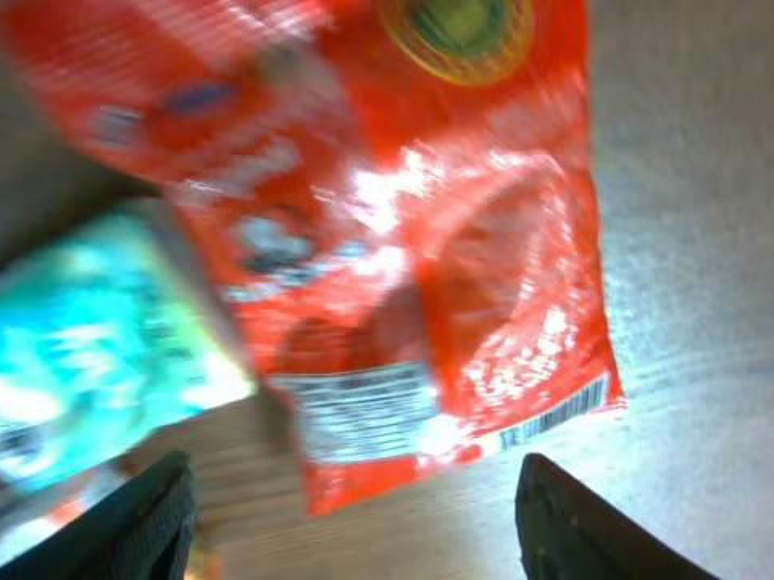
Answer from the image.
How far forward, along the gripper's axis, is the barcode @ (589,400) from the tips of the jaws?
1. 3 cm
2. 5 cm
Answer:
2
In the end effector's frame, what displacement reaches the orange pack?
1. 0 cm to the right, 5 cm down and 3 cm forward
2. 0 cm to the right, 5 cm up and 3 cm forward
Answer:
2
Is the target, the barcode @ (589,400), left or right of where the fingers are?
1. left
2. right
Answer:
2
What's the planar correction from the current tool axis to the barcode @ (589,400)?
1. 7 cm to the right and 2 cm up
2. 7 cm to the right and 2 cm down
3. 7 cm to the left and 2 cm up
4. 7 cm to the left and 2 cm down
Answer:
2
